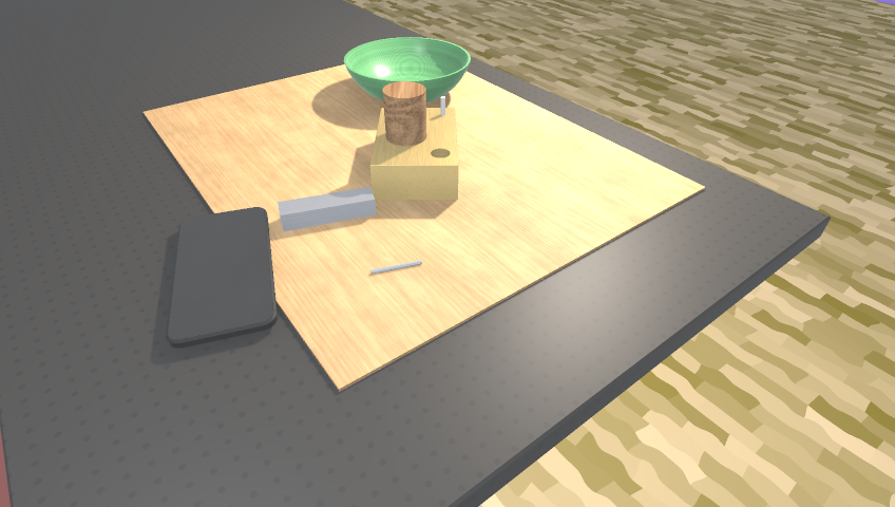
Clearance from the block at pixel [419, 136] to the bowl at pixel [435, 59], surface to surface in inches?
1.9

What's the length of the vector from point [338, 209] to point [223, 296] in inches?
5.2

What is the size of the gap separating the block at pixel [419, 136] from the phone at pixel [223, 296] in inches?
4.0

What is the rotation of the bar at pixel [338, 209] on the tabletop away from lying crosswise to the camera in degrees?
18

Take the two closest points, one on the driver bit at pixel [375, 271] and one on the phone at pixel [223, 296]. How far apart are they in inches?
3.1

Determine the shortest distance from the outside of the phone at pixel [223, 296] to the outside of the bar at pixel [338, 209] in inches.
0.5

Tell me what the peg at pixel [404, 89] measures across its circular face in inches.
1.7

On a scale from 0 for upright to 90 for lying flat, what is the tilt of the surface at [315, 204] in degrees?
88

